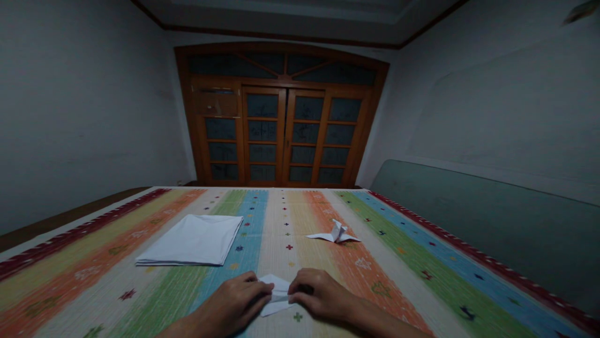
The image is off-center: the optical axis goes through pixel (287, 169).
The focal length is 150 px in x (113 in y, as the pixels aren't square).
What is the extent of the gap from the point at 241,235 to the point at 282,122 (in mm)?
1973

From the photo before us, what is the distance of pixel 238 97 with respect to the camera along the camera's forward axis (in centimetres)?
187.3

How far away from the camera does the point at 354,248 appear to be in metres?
0.459

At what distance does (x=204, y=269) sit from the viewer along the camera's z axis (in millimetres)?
367

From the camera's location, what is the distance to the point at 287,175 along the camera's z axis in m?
2.469

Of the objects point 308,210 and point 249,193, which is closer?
point 308,210

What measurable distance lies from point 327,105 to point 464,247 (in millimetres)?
2117

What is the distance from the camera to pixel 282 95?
1.872m

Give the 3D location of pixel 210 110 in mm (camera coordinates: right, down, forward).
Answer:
(-1008, -1039, 1920)

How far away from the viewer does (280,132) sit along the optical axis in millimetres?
2128

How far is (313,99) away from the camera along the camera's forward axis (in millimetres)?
1950

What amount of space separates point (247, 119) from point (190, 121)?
767 millimetres

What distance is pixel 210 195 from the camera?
78.4 centimetres

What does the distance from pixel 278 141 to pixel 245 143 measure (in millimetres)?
528

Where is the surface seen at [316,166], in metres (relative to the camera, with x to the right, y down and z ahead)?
(0.490, -0.072, 2.427)

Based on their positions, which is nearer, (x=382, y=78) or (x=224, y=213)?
(x=224, y=213)

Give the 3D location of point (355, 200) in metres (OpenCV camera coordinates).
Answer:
(0.382, 0.227, 0.809)

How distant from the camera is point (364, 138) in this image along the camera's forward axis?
7.494 ft

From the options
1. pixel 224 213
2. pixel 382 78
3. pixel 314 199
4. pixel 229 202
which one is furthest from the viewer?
pixel 382 78

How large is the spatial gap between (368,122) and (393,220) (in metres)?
2.088

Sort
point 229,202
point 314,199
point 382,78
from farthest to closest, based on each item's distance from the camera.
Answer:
point 382,78 > point 314,199 > point 229,202

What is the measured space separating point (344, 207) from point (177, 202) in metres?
0.812
